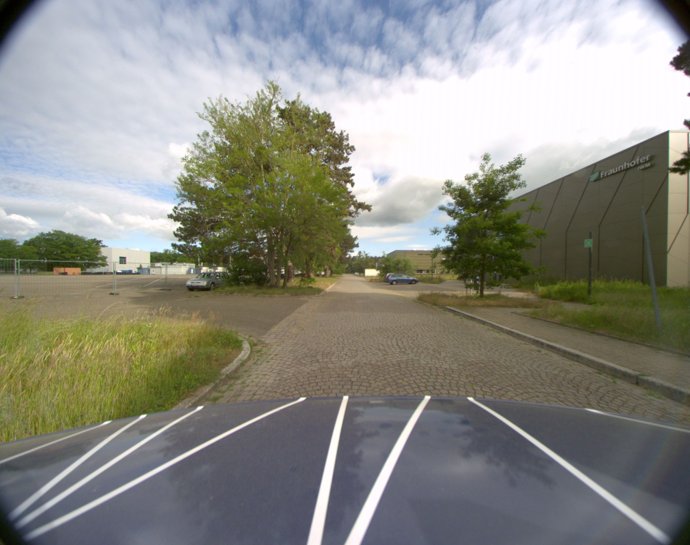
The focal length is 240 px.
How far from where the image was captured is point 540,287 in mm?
17322

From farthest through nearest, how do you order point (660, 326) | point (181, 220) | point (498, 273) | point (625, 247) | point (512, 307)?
point (181, 220) → point (625, 247) → point (498, 273) → point (512, 307) → point (660, 326)

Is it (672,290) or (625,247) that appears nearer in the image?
(672,290)

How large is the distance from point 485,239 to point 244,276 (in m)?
16.2

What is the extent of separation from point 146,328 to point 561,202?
30.1 meters

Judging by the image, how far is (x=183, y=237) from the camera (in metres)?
22.7

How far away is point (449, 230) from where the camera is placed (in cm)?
1282

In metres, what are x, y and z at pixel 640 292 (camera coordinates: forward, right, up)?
(13.27, 16.11, -0.95)

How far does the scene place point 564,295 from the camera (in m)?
13.4

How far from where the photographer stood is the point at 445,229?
531 inches

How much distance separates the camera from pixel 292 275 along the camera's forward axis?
26.6 meters

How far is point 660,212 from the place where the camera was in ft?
48.9

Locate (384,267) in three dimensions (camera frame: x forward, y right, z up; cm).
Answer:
(4471, 711, 140)

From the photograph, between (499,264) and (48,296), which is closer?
(499,264)

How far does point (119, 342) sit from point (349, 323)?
17.7 feet

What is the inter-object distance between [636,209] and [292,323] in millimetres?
23435

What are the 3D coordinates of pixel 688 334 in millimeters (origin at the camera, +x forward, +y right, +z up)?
(4850, 6855, -1180)

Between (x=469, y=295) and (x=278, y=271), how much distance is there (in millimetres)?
14270

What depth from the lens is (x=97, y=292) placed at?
1685 centimetres

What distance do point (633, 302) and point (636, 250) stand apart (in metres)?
9.39

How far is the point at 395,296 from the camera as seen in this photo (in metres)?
17.8

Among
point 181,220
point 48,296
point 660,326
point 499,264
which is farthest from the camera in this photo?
point 181,220

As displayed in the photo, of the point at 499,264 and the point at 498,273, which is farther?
the point at 499,264
